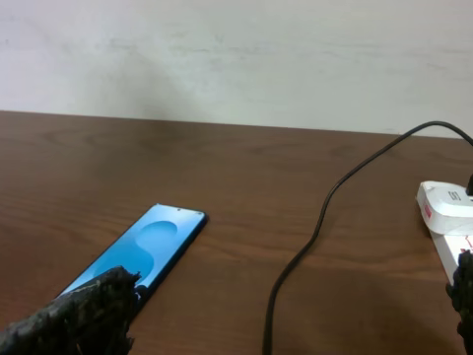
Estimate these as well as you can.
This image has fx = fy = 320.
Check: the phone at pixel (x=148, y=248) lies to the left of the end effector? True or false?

True

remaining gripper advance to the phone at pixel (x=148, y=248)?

19.2 cm

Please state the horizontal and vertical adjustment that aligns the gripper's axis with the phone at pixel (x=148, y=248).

Left by 14.0 cm, down by 13.0 cm

